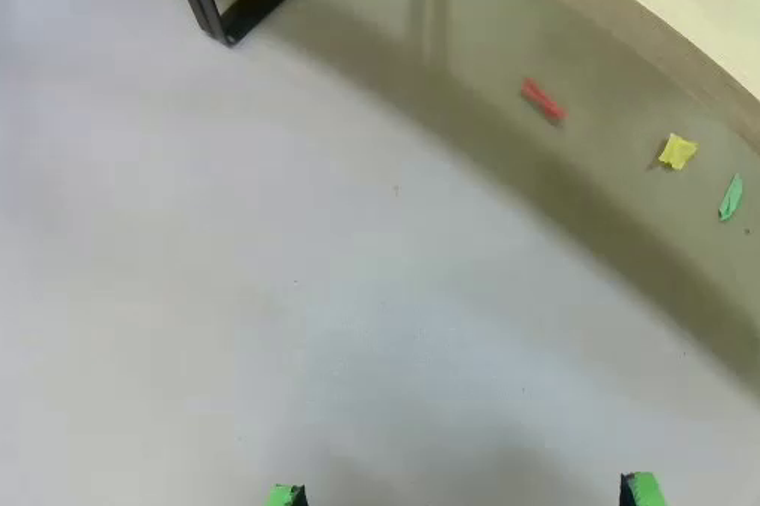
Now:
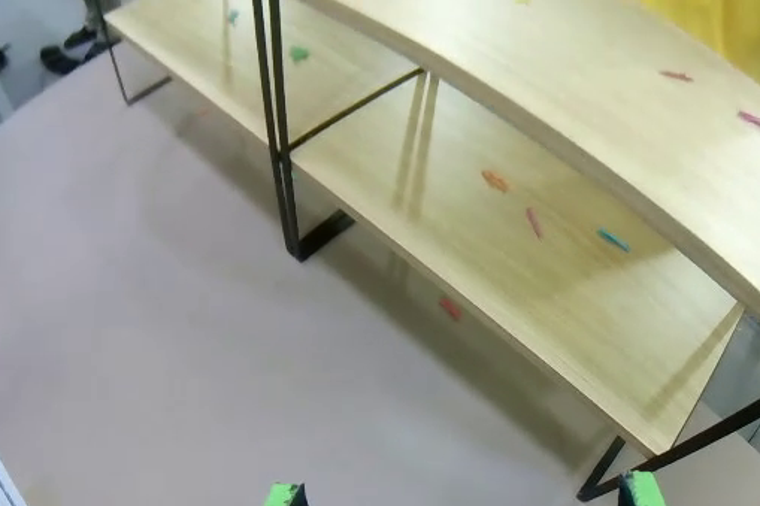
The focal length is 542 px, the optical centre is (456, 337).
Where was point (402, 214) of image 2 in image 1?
out of view
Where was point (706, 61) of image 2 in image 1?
out of view
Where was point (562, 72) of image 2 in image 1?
out of view
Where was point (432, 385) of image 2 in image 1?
[527, 267]
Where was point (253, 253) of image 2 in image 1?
[147, 47]
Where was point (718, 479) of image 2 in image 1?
out of view
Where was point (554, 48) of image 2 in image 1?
out of view
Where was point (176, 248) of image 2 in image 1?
[25, 76]
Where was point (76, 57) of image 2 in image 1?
out of view
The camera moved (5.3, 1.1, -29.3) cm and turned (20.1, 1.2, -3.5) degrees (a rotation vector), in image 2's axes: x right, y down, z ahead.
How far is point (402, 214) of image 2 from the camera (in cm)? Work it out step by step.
In image 1: out of view, so can't triangulate
Depth by eye ≈ 43.5 cm
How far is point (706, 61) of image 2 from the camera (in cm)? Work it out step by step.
In image 1: out of view, so can't triangulate
Depth by eye ≈ 31.8 cm
